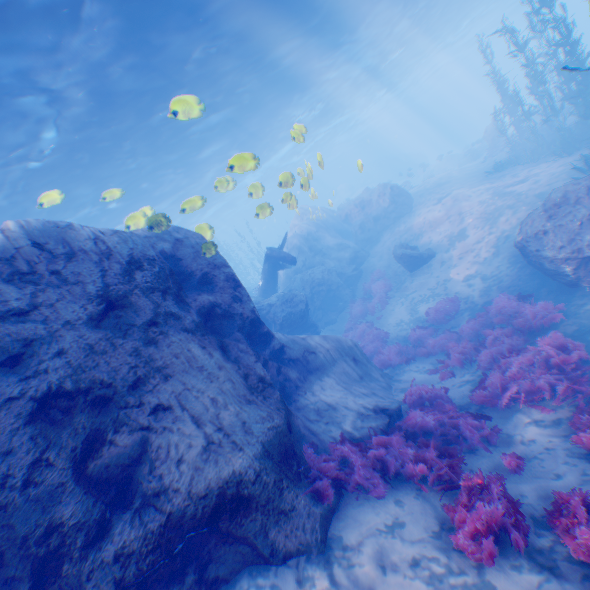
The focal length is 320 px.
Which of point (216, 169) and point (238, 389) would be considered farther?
point (216, 169)

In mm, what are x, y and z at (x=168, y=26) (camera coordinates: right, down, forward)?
(-4489, -9524, 11147)

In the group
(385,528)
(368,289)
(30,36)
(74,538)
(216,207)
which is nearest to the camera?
(74,538)

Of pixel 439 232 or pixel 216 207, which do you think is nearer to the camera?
pixel 439 232

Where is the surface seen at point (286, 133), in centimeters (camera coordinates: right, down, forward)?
(-89, -1659, 3257)

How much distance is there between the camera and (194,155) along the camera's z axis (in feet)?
76.8

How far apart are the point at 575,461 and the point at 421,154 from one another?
57.5 metres

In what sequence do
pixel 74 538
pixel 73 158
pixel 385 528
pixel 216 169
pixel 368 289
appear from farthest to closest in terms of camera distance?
pixel 216 169 → pixel 368 289 → pixel 73 158 → pixel 385 528 → pixel 74 538

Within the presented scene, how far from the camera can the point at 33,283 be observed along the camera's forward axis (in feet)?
16.1

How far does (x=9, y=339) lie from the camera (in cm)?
450

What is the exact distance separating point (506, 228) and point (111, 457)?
625 inches

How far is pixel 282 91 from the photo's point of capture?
22.3 metres

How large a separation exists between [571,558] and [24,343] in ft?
24.9

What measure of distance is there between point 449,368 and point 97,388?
968cm

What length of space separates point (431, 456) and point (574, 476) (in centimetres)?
201

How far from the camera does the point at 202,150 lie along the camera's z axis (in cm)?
2343

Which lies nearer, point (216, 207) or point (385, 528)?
point (385, 528)

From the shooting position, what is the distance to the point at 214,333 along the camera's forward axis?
7.27 meters

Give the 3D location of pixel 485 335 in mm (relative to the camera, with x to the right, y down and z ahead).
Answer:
(5799, 1227, 9829)

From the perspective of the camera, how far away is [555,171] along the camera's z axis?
15060 millimetres

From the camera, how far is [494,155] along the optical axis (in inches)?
1054

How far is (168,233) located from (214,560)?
656 centimetres

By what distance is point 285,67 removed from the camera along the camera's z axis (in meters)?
19.2
